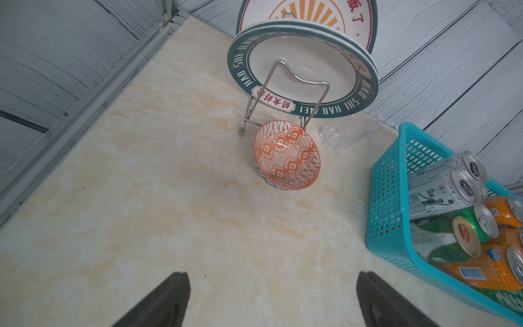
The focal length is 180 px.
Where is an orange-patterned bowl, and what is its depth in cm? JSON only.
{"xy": [286, 149], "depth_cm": 33.6}
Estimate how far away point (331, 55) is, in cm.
20.4
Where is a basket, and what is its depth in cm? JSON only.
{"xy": [416, 149], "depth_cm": 39.0}
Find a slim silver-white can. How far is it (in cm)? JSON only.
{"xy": [444, 191], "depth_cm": 28.6}
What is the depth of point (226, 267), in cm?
24.8
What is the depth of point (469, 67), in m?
0.399
